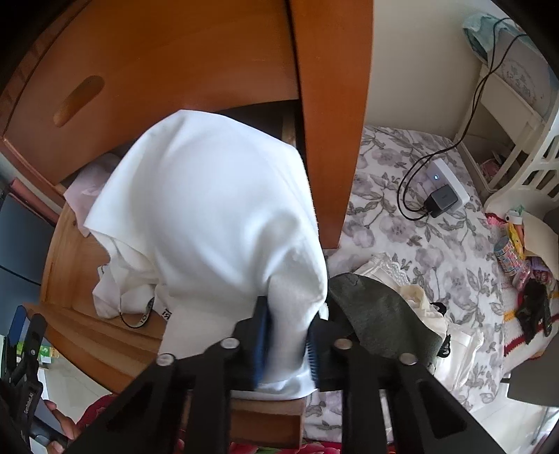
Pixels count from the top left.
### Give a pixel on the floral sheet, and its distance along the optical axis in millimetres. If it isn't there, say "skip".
437,251, 334 mm

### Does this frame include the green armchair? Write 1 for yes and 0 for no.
0

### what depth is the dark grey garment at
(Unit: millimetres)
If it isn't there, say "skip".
224 mm

